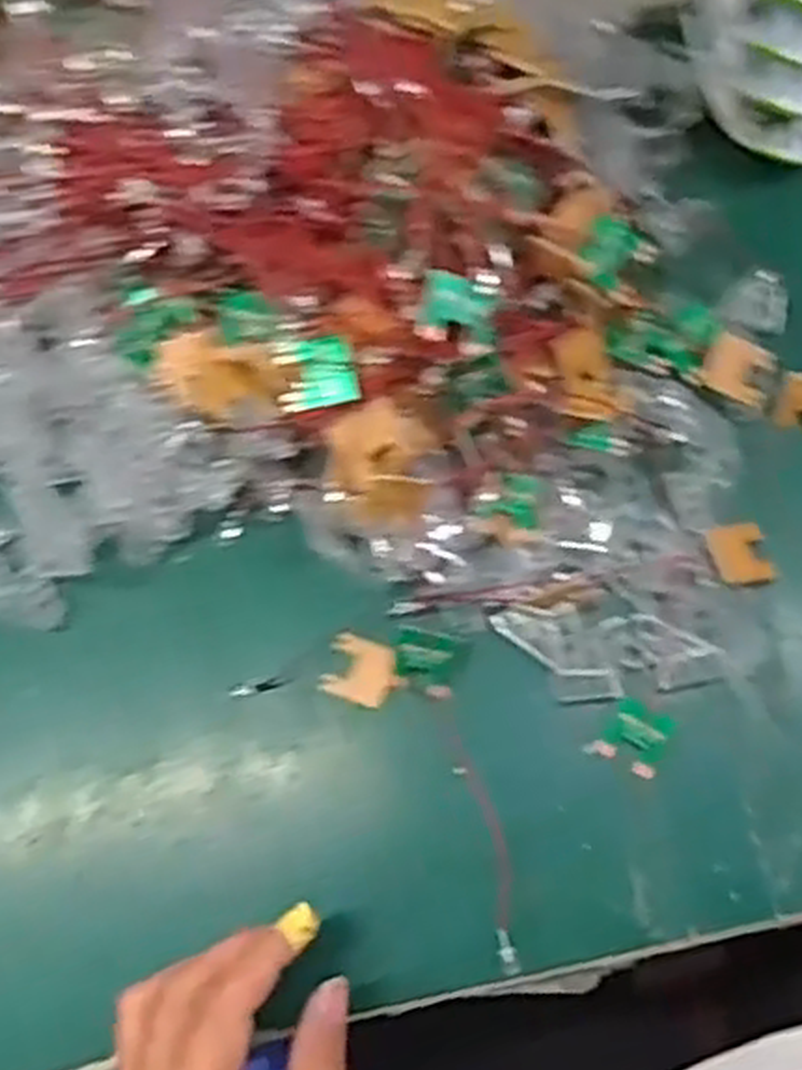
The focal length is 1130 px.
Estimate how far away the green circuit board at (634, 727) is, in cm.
44.5
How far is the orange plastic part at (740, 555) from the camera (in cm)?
45.6
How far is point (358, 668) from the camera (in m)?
0.452
